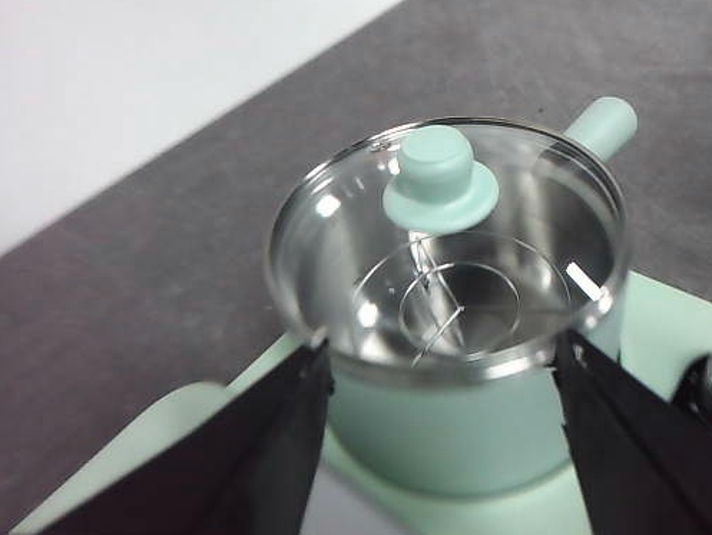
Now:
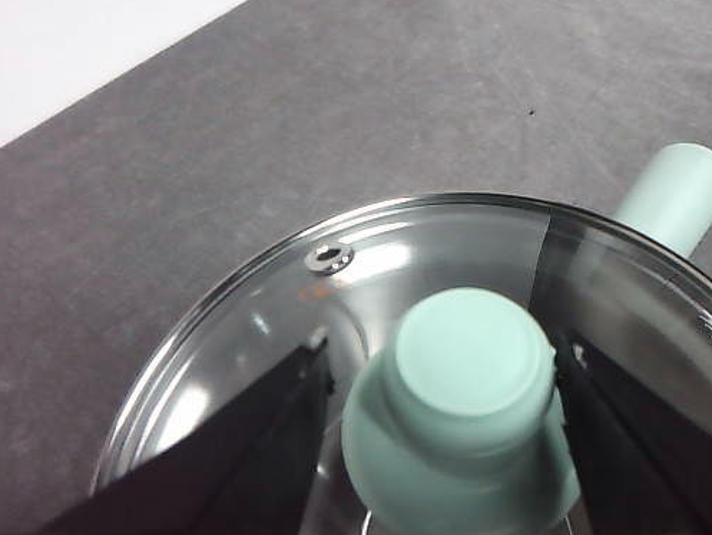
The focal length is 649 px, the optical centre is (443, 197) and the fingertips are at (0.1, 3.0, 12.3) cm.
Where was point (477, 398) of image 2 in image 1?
[435, 155]
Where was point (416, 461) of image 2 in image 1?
[415, 202]
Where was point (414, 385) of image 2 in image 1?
[409, 154]
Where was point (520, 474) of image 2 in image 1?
[463, 202]
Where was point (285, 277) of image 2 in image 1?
[361, 155]
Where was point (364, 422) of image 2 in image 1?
[393, 194]
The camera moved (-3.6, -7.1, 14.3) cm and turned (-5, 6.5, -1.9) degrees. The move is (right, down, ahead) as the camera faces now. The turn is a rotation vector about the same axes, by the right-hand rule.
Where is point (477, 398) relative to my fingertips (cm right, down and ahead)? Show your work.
Match in image 1: (435, 155)
Lens distortion: small
Without the rotation = (435, 155) rotated by (5, -6.5, 1.9) degrees = (363, 96)
Shift in y = 96 - 398 = -302 px
Pixels from centre = 96 - 197 = -101 px
Depth = (focal length * move down - pixels from centre * move ahead) / shift = (649 * (-7.1) - (-101) * 14.3) / (-302) = (-4607.9 - (-1444.3)) / (-302) = -3163.6 / (-302) = 10.5 cm
Right of the camera = (x - centre x) * depth / focal length = (477 - 443) * 10.5 / 649 = 0.6 cm
Down from the camera = (y - centre y) * depth / focal length = (398 - 197) * 10.5 / 649 = 3.3 cm
From the fingertips = (right, down, depth) - fingertips = (0.6, 3.3, 10.5) - (0.1, 3.0, 12.3) = (0.5, 0.3, -1.8) cm
Between the fingers? yes
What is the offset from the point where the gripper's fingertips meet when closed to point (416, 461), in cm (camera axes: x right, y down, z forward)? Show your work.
Match in image 1: (415, 202)
Lens distortion: small
Without the rotation = (415, 202) rotated by (5, -6.5, 1.9) degrees = (341, 143)
Shift in y = 143 - 461 = -318 px
Pixels from centre = 143 - 197 = -54 px
Depth = (focal length * move down - pixels from centre * move ahead) / shift = (649 * (-7.1) - (-54) * 14.3) / (-318) = (-4607.9 - (-772.2)) / (-318) = -3835.7 / (-318) = 12.1 cm
Right of the camera = (x - centre x) * depth / focal length = (416 - 443) * 12.1 / 649 = -0.5 cm
Down from the camera = (y - centre y) * depth / focal length = (461 - 197) * 12.1 / 649 = 4.9 cm
From the fingertips = (right, down, depth) - fingertips = (-0.5, 4.9, 12.1) - (0.1, 3.0, 12.3) = (-0.6, 1.9, -0.2) cm
Between the fingers? maybe
